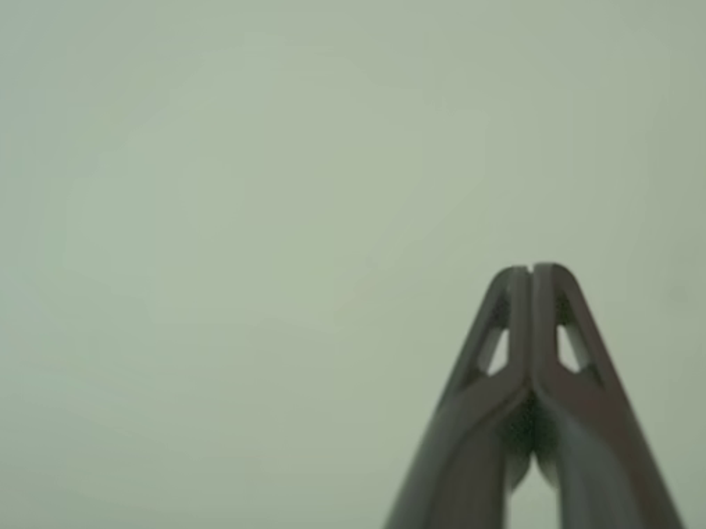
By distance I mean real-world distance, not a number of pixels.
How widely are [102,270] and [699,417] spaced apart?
661mm

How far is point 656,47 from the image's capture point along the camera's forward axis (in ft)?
1.79

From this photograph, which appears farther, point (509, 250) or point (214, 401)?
point (214, 401)

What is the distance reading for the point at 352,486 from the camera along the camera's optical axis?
0.86m

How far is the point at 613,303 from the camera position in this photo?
0.68m

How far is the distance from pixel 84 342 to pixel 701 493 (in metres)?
0.73

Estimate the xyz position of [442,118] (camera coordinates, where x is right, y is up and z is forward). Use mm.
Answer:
(81, 131, 612)

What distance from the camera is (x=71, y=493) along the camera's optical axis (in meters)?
0.93

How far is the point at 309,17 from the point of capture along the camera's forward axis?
0.58 m

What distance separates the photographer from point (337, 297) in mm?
727

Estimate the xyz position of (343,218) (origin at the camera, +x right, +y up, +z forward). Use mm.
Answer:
(-5, 44, 679)

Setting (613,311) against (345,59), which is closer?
(345,59)

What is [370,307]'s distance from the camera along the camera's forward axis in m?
0.73

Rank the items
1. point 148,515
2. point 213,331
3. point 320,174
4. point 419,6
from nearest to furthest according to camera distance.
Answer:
1. point 419,6
2. point 320,174
3. point 213,331
4. point 148,515

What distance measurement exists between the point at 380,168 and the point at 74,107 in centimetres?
27.0

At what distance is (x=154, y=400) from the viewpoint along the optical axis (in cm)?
83.2

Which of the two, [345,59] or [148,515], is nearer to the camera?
[345,59]

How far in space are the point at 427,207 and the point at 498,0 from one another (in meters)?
0.20

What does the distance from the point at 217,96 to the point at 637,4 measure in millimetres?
371

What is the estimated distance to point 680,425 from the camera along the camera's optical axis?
0.75 meters

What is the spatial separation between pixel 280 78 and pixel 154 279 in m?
0.26

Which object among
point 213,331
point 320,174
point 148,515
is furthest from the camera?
point 148,515

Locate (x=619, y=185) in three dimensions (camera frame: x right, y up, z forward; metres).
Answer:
(0.251, 0.075, 0.616)
